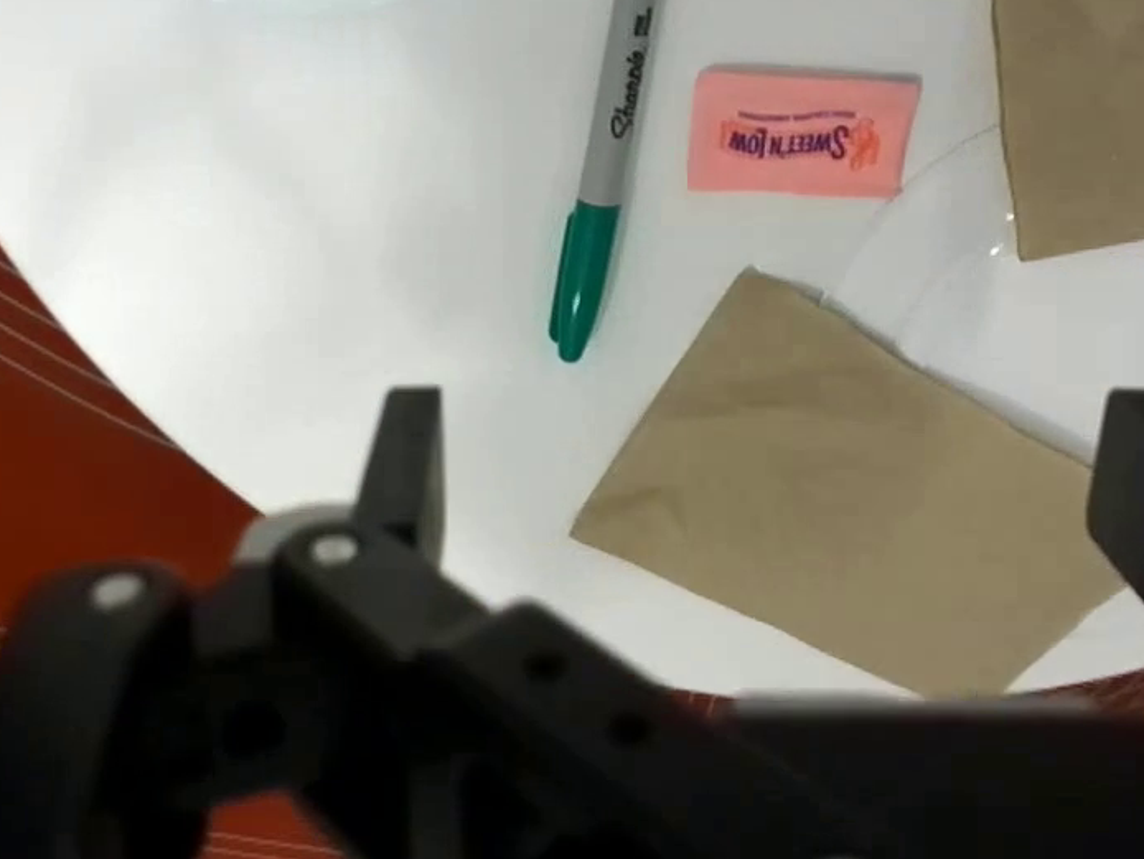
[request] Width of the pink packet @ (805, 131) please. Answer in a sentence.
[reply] The pink packet @ (805, 131) is roughly 3.6 cm across.
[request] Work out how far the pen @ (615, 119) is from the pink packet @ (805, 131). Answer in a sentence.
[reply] The distance separating the pen @ (615, 119) and the pink packet @ (805, 131) is roughly 5.5 cm.
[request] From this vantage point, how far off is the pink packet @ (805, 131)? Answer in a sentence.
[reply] The camera sees the pink packet @ (805, 131) at a depth of 34.4 cm.
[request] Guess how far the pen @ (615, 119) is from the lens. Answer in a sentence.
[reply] In this image, the depth of the pen @ (615, 119) is roughly 33.6 cm.
